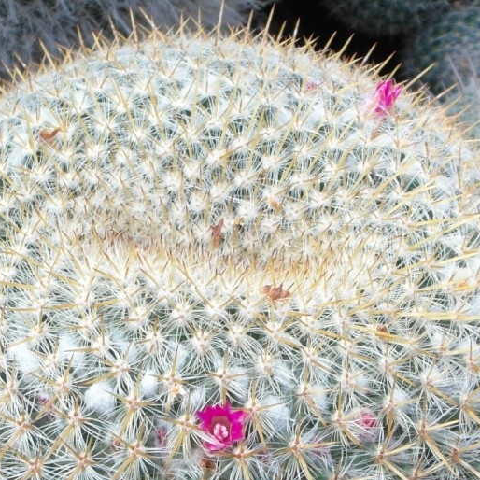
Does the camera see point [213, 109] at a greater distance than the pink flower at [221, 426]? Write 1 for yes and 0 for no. 1
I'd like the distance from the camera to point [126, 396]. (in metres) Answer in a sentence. The distance between the lens and point [126, 396] is 0.354 metres.
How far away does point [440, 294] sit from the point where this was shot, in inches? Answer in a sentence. The estimated depth of point [440, 294] from the camera is 14.8 inches.
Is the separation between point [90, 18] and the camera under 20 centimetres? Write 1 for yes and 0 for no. 0
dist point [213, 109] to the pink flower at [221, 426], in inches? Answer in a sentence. The vector from point [213, 109] to the pink flower at [221, 426] has a length of 4.6 inches.
